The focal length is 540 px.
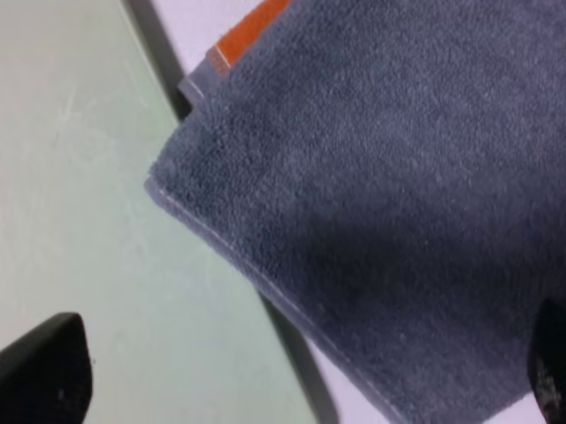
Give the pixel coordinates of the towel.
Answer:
[230,251]

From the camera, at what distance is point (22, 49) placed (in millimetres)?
226

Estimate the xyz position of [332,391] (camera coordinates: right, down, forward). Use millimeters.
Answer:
(21, 79, 234)

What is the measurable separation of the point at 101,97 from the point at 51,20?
37mm

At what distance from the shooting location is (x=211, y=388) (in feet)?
0.785

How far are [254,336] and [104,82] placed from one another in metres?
0.124

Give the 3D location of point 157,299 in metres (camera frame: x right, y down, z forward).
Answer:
(-0.055, 0.039, 0.236)

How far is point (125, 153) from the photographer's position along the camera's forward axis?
0.227m

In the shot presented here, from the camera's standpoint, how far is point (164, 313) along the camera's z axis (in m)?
0.237

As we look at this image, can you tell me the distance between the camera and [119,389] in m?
0.246

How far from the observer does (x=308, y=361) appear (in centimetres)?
23.4

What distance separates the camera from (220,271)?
23.0 cm

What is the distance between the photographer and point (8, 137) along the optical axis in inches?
9.17

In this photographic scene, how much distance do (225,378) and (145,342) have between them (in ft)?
0.129

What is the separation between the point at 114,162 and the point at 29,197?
0.042m
